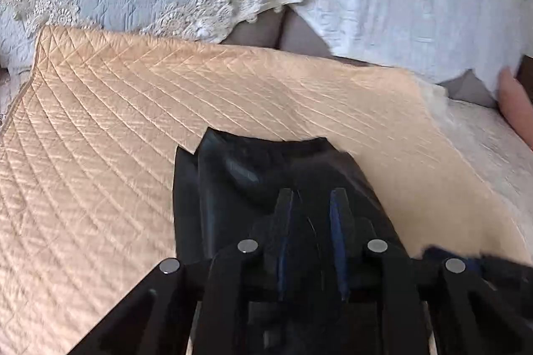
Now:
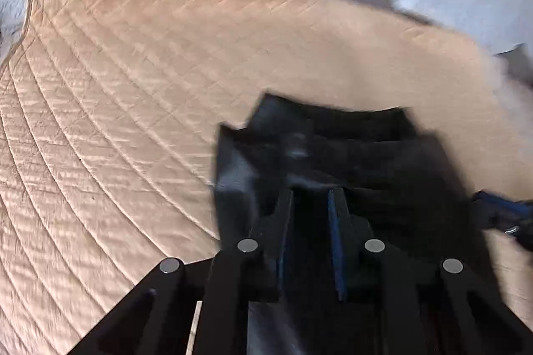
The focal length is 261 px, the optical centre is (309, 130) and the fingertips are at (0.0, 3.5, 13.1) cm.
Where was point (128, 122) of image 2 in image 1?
[118, 149]
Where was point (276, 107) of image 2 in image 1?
[214, 138]
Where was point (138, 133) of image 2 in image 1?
[125, 156]
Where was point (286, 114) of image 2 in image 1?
[221, 142]
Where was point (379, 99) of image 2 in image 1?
[313, 131]
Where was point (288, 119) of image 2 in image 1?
[223, 146]
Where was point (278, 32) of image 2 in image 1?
[229, 83]
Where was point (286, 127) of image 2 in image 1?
[222, 152]
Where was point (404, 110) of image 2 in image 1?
[329, 139]
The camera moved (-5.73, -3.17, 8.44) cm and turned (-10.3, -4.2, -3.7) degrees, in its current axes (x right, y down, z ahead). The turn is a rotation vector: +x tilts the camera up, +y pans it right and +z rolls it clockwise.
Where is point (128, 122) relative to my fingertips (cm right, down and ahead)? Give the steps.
In image 1: (118, 149)
Lens distortion: too large to triangulate
Depth by eye ≈ 17.8 cm
Right of the camera ≈ -15.1 cm
Down from the camera ≈ -0.6 cm
Offset = (right, down, depth) - fingertips = (-15.1, -0.6, 17.8) - (0.0, 3.5, 13.1) = (-15.1, -4.1, 4.7) cm
Between the fingers? no
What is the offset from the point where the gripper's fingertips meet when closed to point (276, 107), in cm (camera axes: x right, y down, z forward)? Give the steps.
In image 1: (214, 138)
Lens distortion: too large to triangulate
Depth by eye ≈ 20.0 cm
Right of the camera = (x - centre x) · depth / focal length = (276 - 309) · 20.0 / 261 = -2.5 cm
Down from the camera = (y - centre y) · depth / focal length = (107 - 130) · 20.0 / 261 = -1.8 cm
Offset = (right, down, depth) - fingertips = (-2.5, -1.8, 20.0) - (0.0, 3.5, 13.1) = (-2.5, -5.3, 6.9) cm
Between the fingers? no
